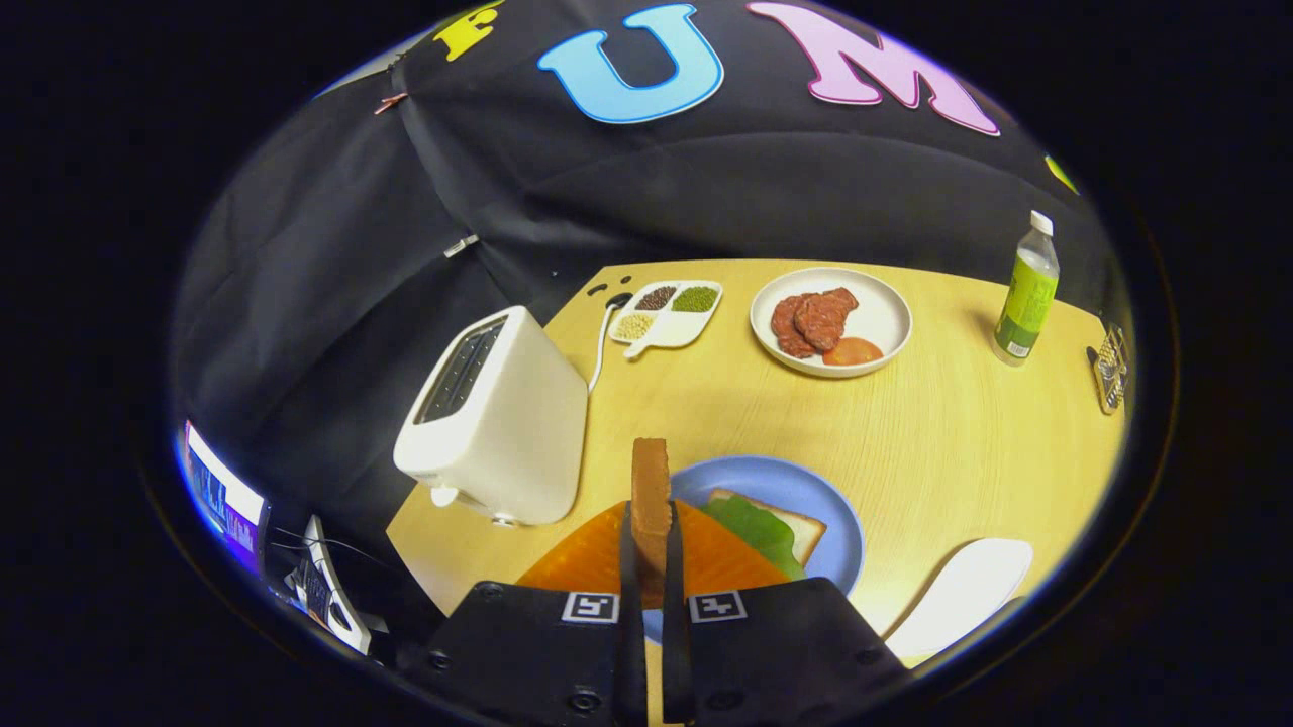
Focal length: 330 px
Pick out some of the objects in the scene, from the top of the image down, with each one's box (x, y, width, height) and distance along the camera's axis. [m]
- white bowl: [750, 267, 162, 111]; 0.343 m
- white divided dish: [608, 280, 115, 79]; 0.448 m
- brown meat patty: [772, 295, 44, 63]; 0.360 m
- white toaster: [393, 306, 195, 219]; 0.233 m
- blue plate: [643, 456, 222, 187]; 0.185 m

